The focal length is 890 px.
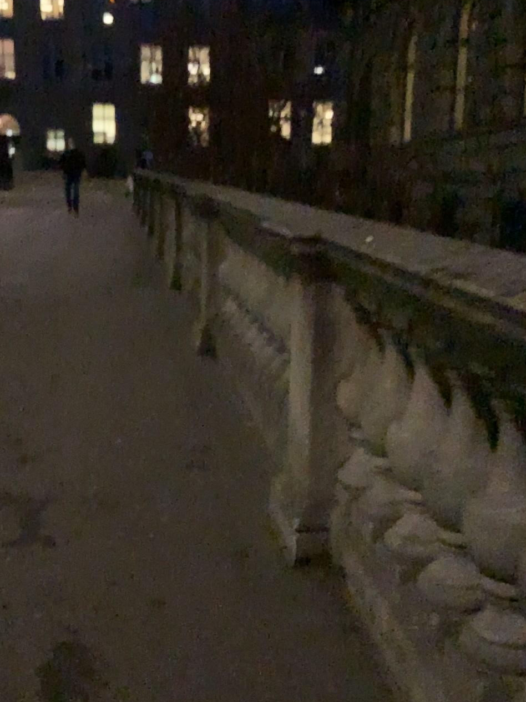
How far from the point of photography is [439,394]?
2.22 meters

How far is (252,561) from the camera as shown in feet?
9.38

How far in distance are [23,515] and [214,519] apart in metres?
0.69

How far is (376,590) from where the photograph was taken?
2376 millimetres

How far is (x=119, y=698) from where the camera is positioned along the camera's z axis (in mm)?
2133

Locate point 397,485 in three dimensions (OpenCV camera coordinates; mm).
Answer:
(372, 373, 2487)

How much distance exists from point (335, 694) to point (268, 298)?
9.10 feet

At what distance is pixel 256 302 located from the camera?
15.8 ft

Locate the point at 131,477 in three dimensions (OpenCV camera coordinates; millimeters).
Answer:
(-532, 511, 3593)

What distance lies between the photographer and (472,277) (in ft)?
5.42

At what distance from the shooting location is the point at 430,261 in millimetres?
1889

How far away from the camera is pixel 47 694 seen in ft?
7.05

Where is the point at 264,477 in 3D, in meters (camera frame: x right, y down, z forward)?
(0.01, 0.51, 3.62)

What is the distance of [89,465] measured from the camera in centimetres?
372
